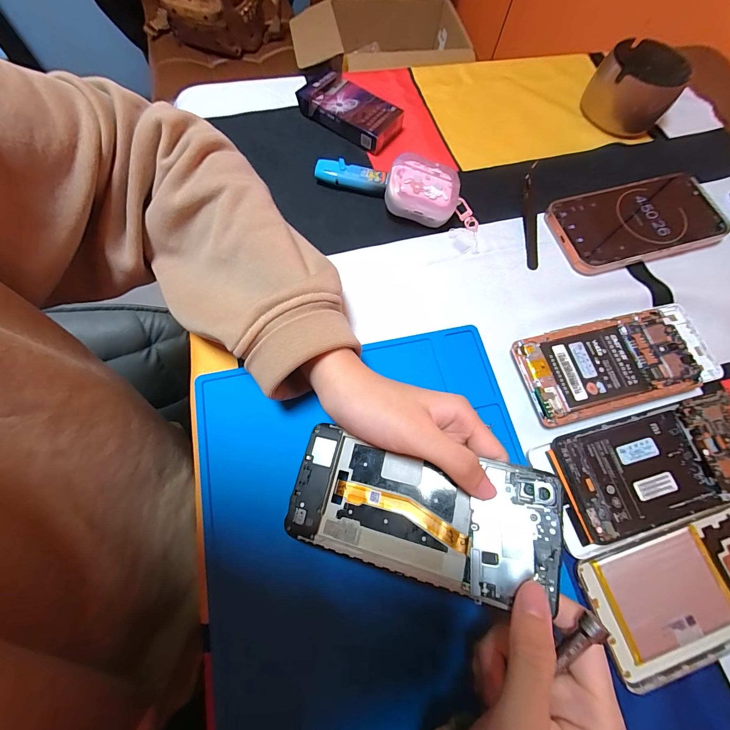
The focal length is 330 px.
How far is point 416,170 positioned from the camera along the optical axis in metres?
0.29

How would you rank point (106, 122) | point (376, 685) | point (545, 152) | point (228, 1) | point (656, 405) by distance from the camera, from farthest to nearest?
1. point (228, 1)
2. point (545, 152)
3. point (656, 405)
4. point (106, 122)
5. point (376, 685)

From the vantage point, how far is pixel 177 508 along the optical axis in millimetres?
353

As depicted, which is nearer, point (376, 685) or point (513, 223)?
point (376, 685)

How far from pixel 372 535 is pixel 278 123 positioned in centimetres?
40.9

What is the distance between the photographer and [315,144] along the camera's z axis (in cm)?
35.1

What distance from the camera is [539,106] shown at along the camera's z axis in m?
0.38

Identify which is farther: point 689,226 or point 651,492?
point 689,226

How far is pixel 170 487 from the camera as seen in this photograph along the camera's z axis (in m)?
0.34

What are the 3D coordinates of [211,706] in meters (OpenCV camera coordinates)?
(-0.090, 0.201, 0.194)

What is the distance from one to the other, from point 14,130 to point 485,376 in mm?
335

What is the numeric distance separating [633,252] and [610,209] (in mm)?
50

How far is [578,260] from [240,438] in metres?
0.33

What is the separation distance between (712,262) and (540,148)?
0.667 ft

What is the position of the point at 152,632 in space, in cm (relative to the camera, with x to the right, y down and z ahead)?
(-19.7, 24.8, 30.7)

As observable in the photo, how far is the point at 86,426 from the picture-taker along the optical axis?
256 millimetres

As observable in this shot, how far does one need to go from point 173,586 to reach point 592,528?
1.271 ft

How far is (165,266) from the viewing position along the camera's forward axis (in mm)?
270

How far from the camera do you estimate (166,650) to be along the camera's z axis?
1.038 ft

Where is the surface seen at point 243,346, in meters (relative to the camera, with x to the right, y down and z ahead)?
(-0.074, -0.011, 0.202)

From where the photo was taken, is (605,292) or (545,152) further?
(545,152)

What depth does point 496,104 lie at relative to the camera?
37.7 cm

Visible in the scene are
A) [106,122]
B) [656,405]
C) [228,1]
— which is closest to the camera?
[106,122]
